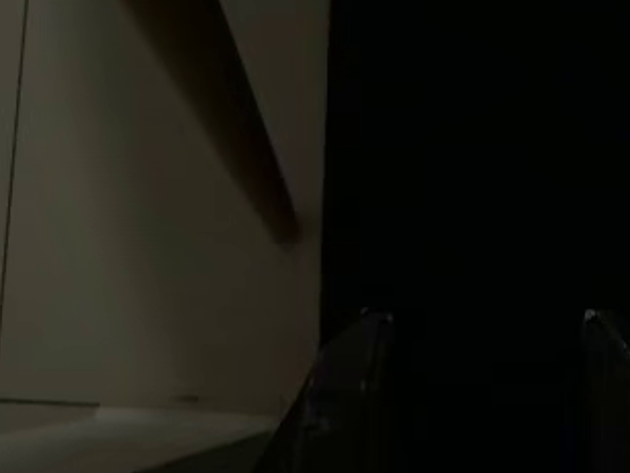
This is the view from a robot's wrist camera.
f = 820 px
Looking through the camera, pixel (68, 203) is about 0.827 m away.
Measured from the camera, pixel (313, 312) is 0.739 m away.
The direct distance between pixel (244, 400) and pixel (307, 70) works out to 0.306 m.
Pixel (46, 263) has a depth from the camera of 0.824 m.
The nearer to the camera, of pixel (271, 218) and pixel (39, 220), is pixel (271, 218).
